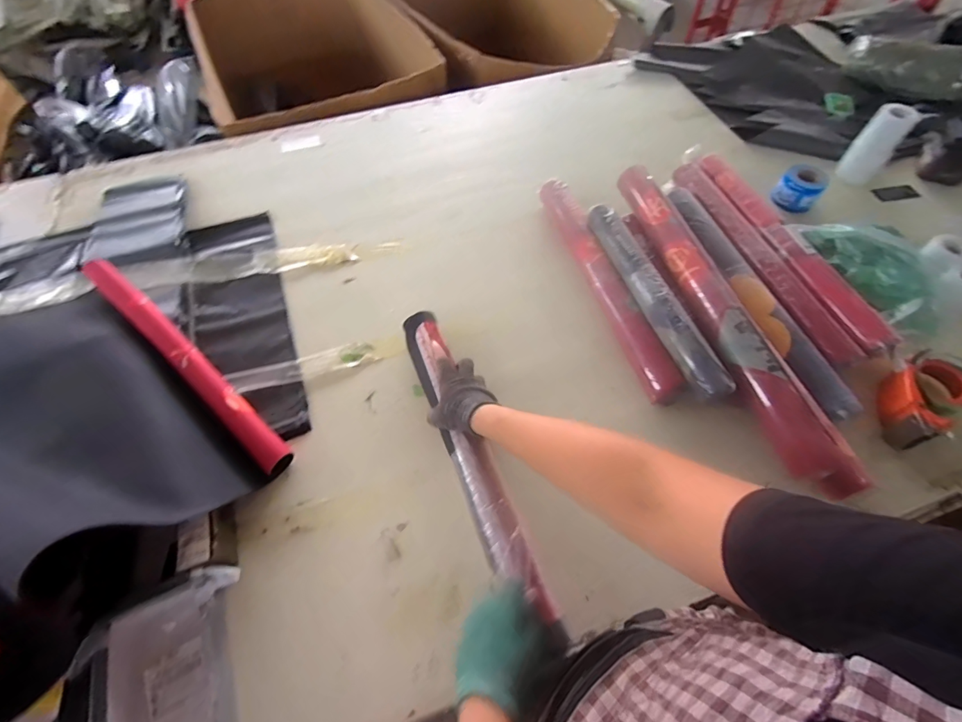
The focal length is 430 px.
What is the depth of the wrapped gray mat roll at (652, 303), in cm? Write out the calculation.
Endpoints: (591, 207), (722, 398)
Physical size: about 37.0 cm
Apparent size = sqrt((722 - 591)^2 + (398 - 207)^2) = 232 px
Depth = focal length * physical size / apparent size = 430 * 37.0 / 232 = 68.6 cm
